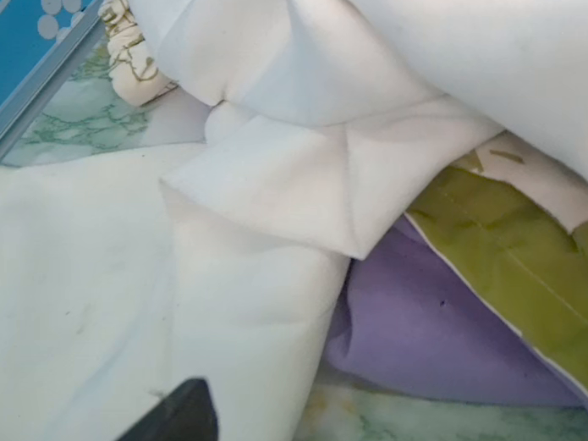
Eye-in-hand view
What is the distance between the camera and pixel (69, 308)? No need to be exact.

9 in

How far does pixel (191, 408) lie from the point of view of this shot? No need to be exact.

4 in

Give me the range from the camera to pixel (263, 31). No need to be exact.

8 in

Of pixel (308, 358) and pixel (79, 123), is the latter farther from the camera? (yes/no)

yes

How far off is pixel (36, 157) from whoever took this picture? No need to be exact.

11 in

